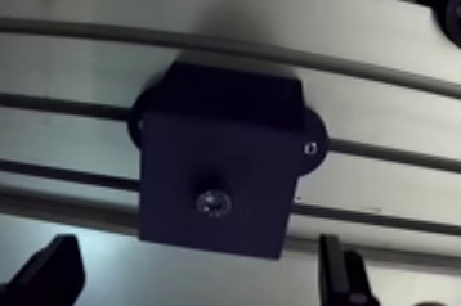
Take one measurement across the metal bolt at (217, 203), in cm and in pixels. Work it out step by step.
Physical span ≈ 1.6 cm
Edges: (196, 203), (231, 203)
Apparent span = 231 - 196 = 35 px
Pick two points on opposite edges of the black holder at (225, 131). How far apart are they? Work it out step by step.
Physical span ≈ 9.6 cm
Edges: (212, 249), (237, 71)
Apparent span = √((237 - 212)² + (249 - 71)²) = 180 px
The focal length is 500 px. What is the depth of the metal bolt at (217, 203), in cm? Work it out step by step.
Depth = focal length × physical span / apparent span = 500 × 1.6 / 35 = 22.9 cm
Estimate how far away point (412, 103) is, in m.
0.285
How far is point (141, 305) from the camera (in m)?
0.357
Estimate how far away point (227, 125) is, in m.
0.215
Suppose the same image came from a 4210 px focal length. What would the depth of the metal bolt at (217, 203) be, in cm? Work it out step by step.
Depth = focal length × physical span / apparent span = 4210 × 1.6 / 35 = 192.5 cm
